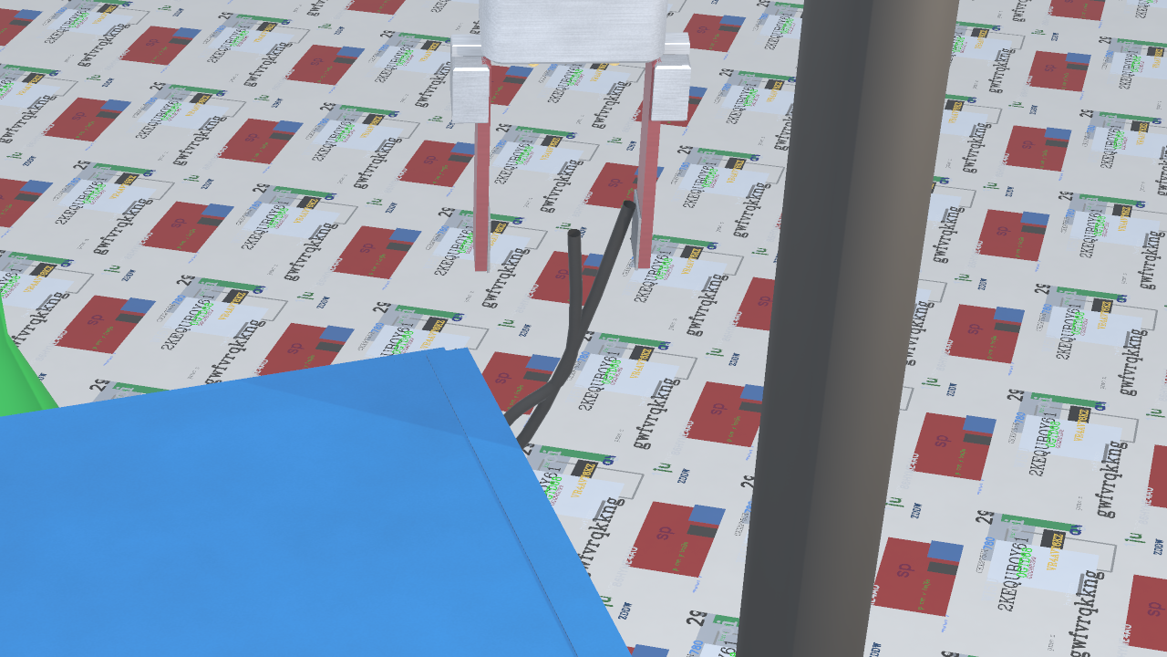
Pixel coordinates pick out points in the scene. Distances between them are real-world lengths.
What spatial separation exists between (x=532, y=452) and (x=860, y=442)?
2.367m

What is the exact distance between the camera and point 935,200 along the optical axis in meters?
3.781

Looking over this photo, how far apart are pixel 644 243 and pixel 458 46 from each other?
13.2 cm

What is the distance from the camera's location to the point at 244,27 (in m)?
4.300

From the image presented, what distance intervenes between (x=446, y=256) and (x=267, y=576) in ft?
9.171

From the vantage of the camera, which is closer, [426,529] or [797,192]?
[797,192]

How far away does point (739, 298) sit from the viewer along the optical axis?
3537 mm

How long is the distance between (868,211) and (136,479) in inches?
10.65

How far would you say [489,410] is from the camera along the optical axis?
0.934m

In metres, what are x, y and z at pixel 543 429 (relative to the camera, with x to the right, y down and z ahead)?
(-0.049, 0.123, 3.260)

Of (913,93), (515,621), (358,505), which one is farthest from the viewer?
(358,505)

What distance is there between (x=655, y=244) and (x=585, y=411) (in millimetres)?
443

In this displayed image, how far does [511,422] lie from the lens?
1261 millimetres

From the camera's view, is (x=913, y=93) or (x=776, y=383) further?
(x=776, y=383)

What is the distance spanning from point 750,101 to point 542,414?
2.841m

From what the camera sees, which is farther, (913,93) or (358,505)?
(358,505)

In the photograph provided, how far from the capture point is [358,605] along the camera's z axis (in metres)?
0.836

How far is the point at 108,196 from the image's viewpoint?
3.792 meters

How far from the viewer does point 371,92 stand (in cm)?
408.9

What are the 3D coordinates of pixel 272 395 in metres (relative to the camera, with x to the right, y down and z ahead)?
(-0.110, 0.024, 0.944)

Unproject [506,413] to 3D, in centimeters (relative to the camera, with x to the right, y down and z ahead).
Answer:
(-3.7, 4.0, 126.0)

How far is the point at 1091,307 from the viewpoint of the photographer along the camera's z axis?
3.516 metres

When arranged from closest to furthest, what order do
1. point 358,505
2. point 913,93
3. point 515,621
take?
1. point 913,93
2. point 515,621
3. point 358,505
